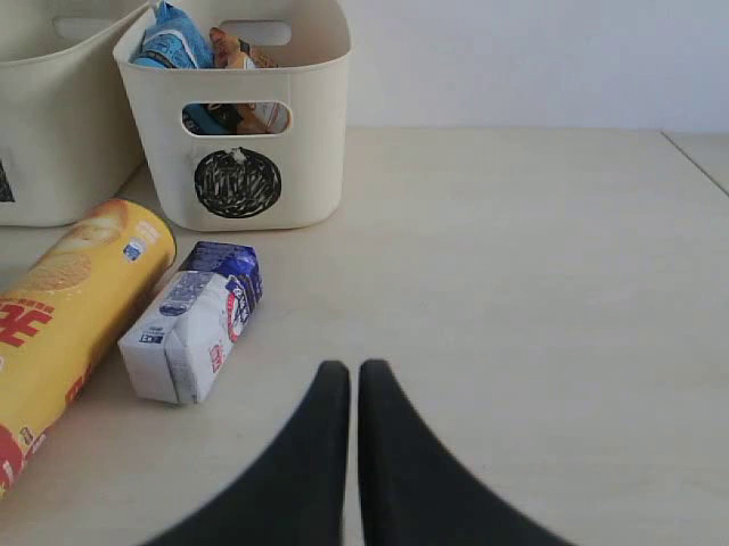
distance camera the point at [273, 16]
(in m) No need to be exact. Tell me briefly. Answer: The estimated depth of the point at [273, 16] from the camera is 0.59 m.
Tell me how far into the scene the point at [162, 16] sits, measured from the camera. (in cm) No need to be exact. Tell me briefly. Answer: The z-distance from the camera to the point at [162, 16] is 51 cm.
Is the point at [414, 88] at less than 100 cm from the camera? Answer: Yes
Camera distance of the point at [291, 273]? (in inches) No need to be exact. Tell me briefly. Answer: The distance from the camera to the point at [291, 273] is 17 in.
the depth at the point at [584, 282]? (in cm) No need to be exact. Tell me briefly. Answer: The range from the camera to the point at [584, 282] is 43 cm.
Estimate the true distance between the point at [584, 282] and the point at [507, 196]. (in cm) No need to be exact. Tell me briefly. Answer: As the crow flies, the point at [584, 282] to the point at [507, 196] is 14 cm.
